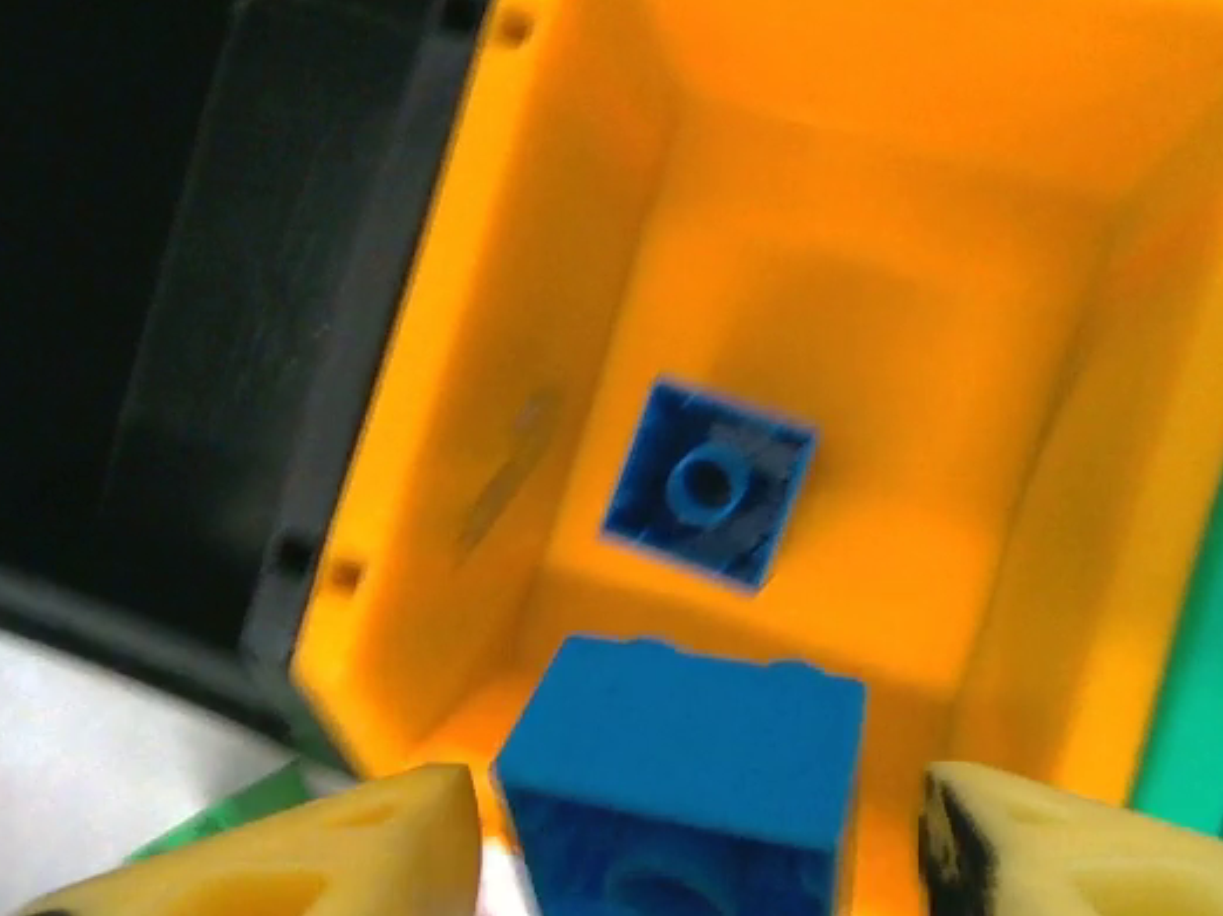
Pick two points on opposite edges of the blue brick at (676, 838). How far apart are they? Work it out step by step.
Actual span ≈ 3.1 cm
Opposite edges: (509, 818), (842, 859)
Span in the image = √((842 - 509)² + (859 - 818)²) = 336 px
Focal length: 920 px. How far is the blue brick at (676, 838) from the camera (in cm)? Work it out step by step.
Depth = focal length × actual span / span in the image = 920 × 3.1 / 336 = 8.5 cm
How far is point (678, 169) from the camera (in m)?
0.211
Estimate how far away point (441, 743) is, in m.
0.177
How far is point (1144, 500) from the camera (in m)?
0.124
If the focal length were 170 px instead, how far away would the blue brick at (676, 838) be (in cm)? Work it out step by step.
Depth = focal length × actual span / span in the image = 170 × 3.1 / 336 = 1.6 cm
